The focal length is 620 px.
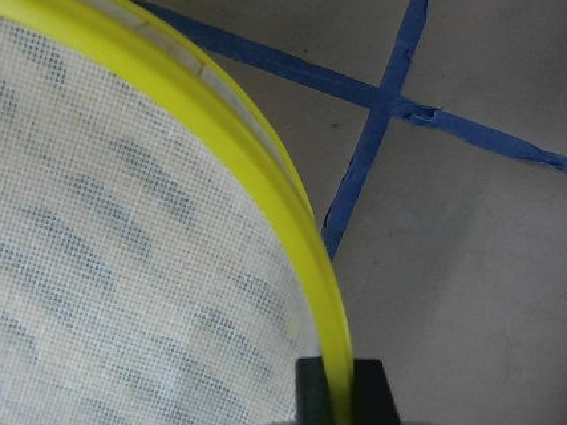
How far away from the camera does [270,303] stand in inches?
6.52

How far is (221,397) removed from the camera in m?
0.177

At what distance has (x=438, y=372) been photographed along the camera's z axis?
1.018 feet

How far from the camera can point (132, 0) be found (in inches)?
9.60

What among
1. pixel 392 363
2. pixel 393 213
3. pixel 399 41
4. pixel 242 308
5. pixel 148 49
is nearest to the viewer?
pixel 148 49

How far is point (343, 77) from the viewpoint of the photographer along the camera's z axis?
0.263 meters

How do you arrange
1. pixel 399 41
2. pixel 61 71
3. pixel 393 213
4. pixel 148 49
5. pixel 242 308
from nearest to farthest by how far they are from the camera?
pixel 148 49, pixel 61 71, pixel 242 308, pixel 399 41, pixel 393 213

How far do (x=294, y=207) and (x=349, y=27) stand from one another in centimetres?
14.8

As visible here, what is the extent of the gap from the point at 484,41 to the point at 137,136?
178 millimetres

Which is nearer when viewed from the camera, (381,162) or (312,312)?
(312,312)

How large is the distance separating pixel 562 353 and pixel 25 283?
0.264 metres

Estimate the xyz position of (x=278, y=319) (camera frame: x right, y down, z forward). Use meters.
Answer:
(-0.001, 0.028, 0.167)

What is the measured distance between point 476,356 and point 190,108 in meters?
0.237

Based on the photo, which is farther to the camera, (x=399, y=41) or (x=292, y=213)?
(x=399, y=41)

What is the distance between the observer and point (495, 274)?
299 mm

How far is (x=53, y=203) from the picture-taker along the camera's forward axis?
0.158 meters

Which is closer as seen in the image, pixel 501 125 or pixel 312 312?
pixel 312 312

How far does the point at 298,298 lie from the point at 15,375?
0.082m

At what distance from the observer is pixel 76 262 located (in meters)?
0.164

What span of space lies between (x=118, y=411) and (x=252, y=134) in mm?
95

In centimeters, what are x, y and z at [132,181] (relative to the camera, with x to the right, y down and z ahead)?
(-3.8, -0.8, 15.7)

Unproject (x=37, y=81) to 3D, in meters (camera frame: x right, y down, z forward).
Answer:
(-0.059, -0.031, 0.147)

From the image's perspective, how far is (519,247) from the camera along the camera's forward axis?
11.66 inches
